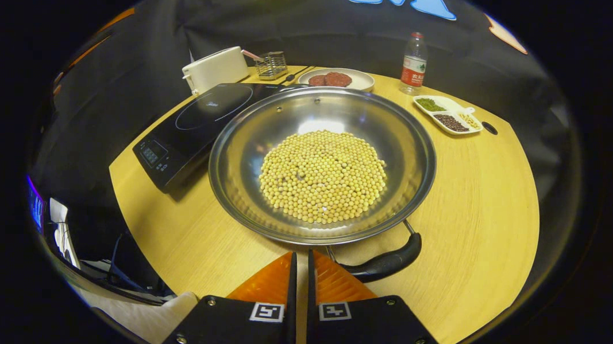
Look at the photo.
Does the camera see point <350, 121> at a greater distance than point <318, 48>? No.
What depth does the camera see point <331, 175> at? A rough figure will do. 24 centimetres.
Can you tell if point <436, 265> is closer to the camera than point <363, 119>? Yes.
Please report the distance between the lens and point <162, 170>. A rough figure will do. 23 centimetres.
